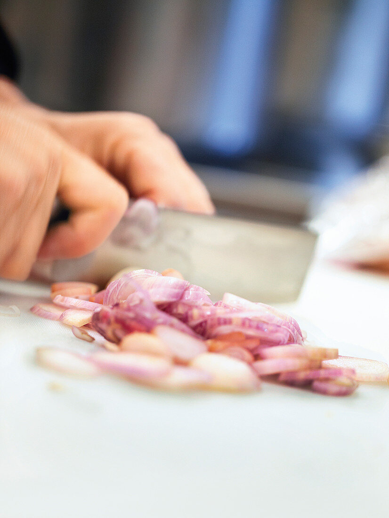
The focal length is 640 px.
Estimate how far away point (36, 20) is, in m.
0.604
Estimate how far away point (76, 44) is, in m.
0.594
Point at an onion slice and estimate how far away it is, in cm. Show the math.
Pixel: (133, 364)
Endpoints: (90, 359), (171, 369)
Span in pixels = √((171 − 90)² + (369 − 359)²) = 82 px
True span ≈ 3.2 cm
Depth = focal length × true span ÷ span in pixels = 640 × 3.2 ÷ 82 = 25.0 cm
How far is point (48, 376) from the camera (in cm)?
24.7
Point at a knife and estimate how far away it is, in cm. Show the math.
Pixel: (201, 254)
Endpoints: (37, 263), (311, 256)
Span in pixels = √((311 − 37)² + (263 − 256)²) = 274 px
True span ≈ 17.3 cm
Depth = focal length × true span ÷ span in pixels = 640 × 17.3 ÷ 274 = 40.4 cm
